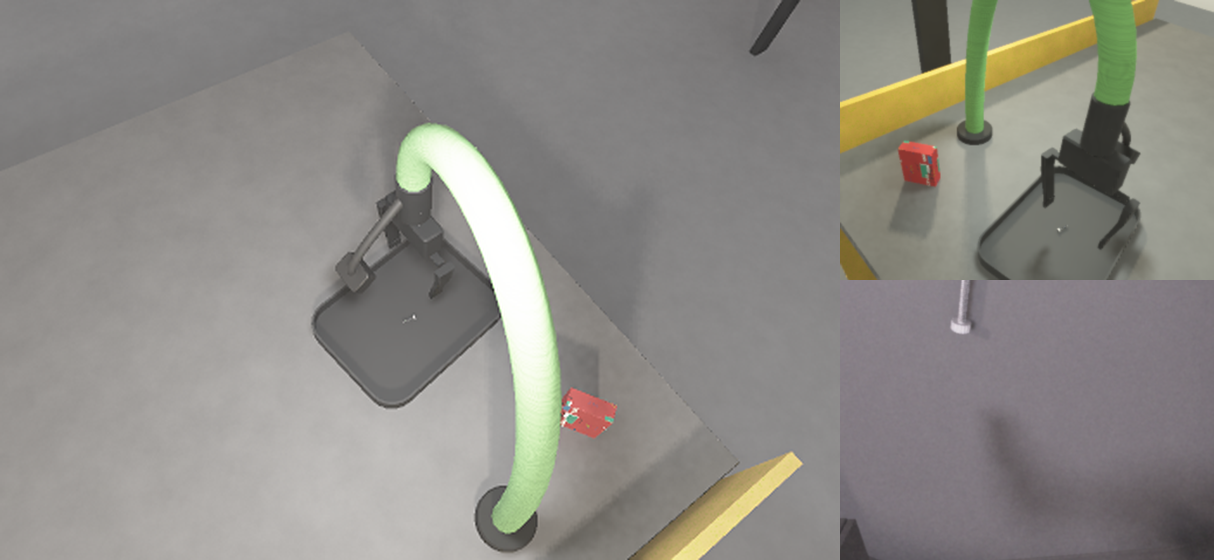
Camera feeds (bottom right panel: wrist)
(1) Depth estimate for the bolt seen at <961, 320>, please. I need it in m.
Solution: 0.182 metres.
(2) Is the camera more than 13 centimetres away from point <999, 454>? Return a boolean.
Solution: True
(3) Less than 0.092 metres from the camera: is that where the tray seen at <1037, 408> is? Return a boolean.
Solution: False
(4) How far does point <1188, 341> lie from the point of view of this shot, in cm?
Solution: 18.4 centimetres.
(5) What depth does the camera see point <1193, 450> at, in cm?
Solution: 21.4 centimetres.
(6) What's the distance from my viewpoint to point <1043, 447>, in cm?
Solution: 21.9 centimetres.
